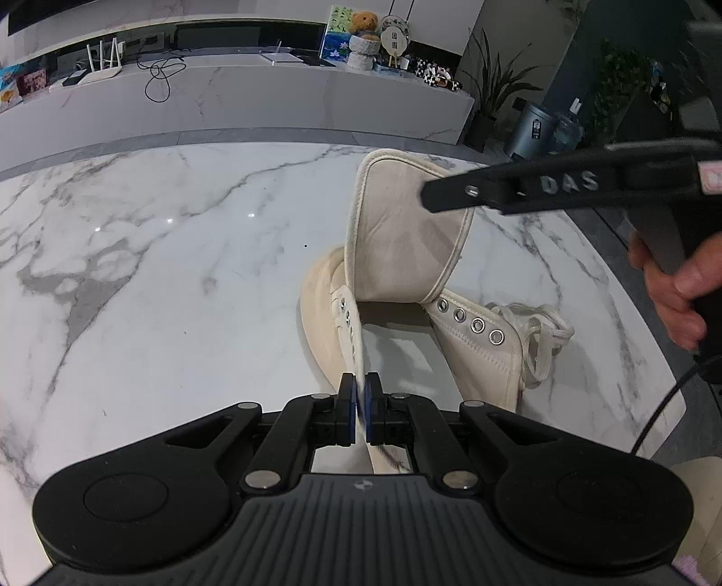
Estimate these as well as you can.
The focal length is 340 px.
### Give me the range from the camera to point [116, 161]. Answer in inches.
14 inches.

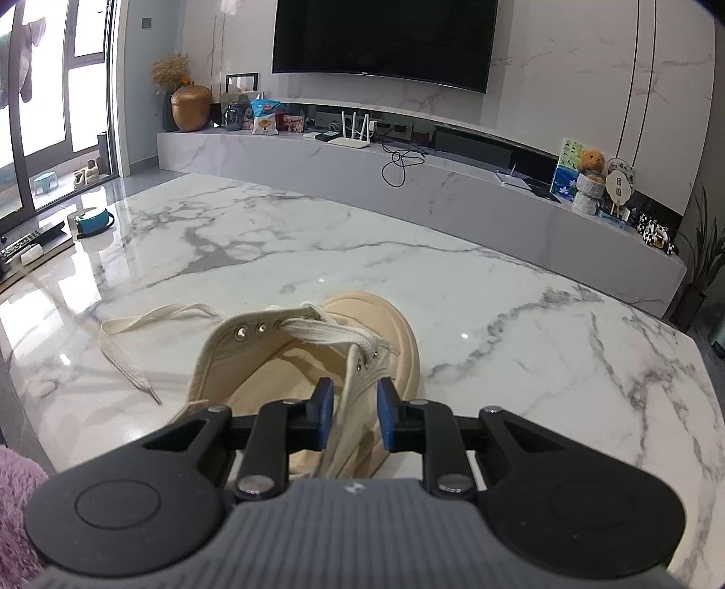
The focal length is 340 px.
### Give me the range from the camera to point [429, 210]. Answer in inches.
59 inches.

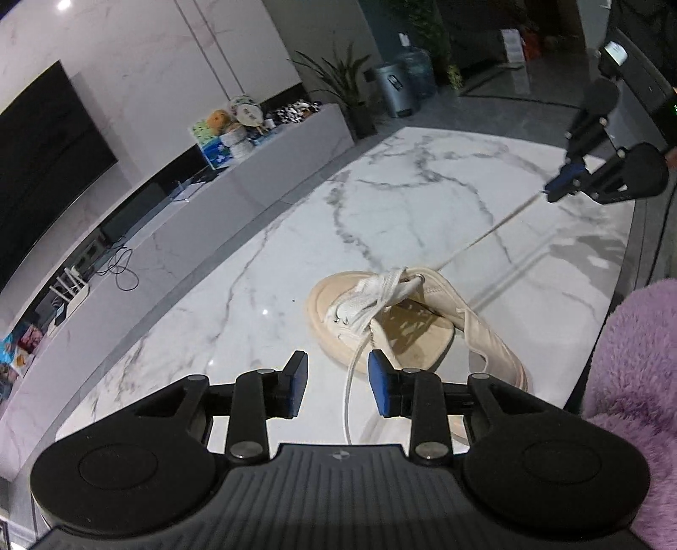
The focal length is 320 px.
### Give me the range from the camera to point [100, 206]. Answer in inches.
50 inches.

